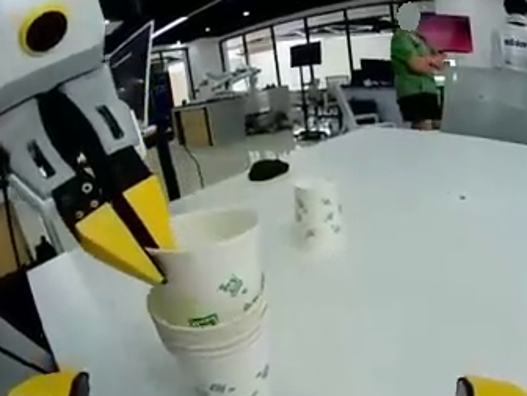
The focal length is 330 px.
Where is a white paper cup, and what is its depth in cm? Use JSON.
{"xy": [214, 272], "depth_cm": 15.2}
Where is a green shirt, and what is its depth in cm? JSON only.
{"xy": [410, 44], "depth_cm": 184.6}
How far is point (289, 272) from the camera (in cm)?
38.5
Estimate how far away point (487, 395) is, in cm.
7.5
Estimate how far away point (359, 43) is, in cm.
488.1
